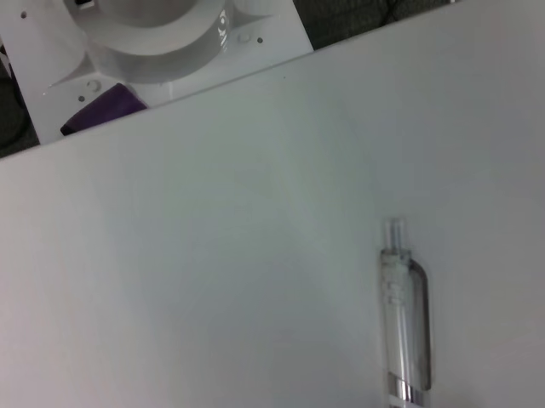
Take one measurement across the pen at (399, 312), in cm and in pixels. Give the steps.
Real size ≈ 1.8 cm
Edges: (381, 314), (429, 311)
Apparent size = √((429 - 381)² + (314 - 311)²) = 48 px
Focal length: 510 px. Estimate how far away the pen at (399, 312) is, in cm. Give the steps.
Depth = focal length · real size / apparent size = 510 · 1.8 / 48 = 19.1 cm
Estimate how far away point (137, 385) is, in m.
0.174
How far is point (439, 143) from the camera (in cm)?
20.2
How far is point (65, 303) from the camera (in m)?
0.176
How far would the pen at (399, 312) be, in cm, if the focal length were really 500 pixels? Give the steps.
Depth = focal length · real size / apparent size = 500 · 1.8 / 48 = 18.8 cm
